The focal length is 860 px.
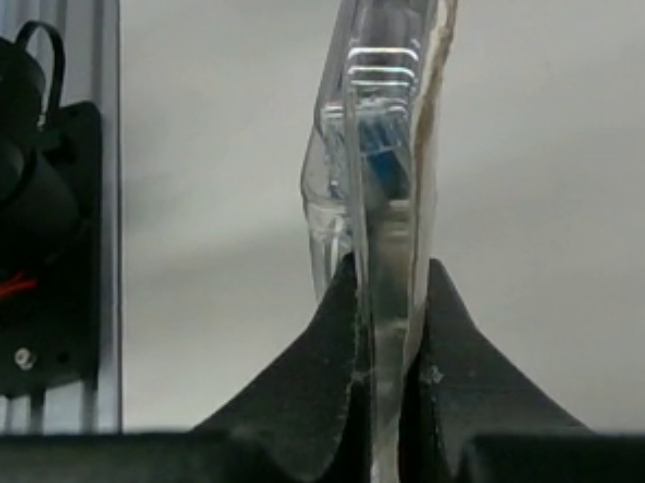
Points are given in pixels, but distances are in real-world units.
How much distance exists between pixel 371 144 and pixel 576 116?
40.4 cm

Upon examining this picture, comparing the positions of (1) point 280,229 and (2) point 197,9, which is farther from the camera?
(2) point 197,9

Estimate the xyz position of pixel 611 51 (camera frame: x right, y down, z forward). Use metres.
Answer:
(0.177, -0.117, 0.501)

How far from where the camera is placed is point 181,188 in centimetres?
53.3

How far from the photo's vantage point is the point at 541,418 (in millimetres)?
81

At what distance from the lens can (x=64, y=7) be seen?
65.7 centimetres

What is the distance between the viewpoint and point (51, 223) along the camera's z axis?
497 mm

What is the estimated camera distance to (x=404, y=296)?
0.366 feet

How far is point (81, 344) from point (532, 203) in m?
0.26

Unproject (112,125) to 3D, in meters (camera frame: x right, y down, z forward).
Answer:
(-0.138, -0.078, 0.576)

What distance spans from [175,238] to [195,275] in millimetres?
31

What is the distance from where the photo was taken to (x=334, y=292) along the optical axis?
12.9 centimetres

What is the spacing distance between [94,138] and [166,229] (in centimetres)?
9.1

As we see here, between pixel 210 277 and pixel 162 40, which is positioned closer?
pixel 210 277

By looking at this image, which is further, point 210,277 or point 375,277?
point 210,277

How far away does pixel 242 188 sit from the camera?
1.707ft

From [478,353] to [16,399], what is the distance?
425 mm

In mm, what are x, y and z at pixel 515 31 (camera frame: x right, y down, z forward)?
(124, -135, 530)

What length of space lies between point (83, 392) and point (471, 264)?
0.708 ft

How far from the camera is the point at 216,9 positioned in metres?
0.61

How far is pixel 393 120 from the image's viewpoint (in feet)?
0.36

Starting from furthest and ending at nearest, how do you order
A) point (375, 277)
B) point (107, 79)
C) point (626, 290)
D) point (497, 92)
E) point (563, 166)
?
1. point (107, 79)
2. point (497, 92)
3. point (563, 166)
4. point (626, 290)
5. point (375, 277)

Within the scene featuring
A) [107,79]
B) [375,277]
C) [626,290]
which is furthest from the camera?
[107,79]
